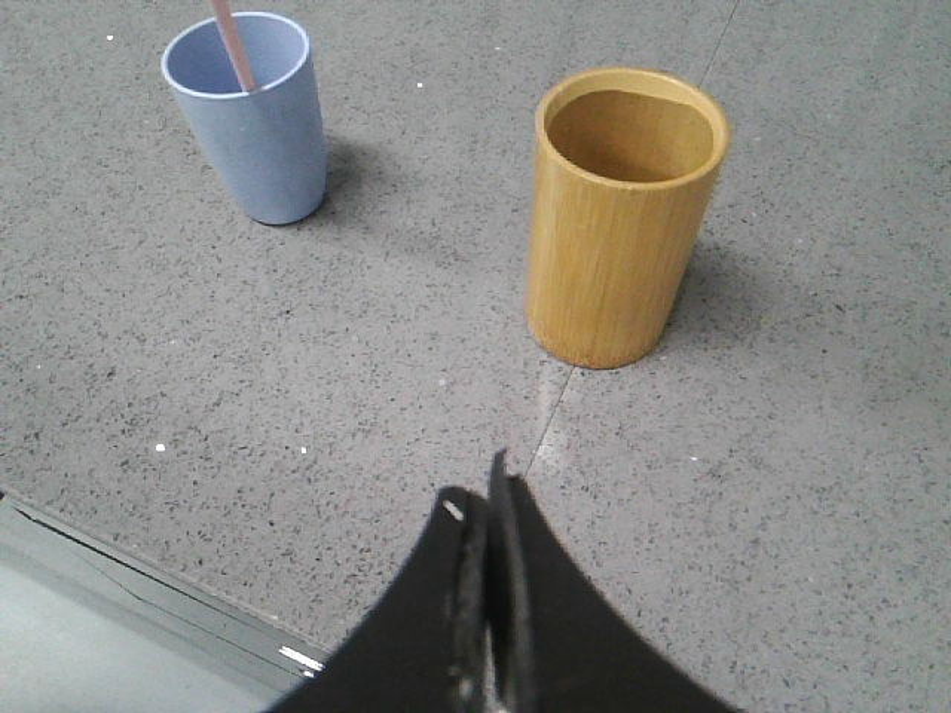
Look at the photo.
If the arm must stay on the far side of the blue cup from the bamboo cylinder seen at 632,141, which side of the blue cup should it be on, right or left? Left
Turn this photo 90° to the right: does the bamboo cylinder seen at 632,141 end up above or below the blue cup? Below
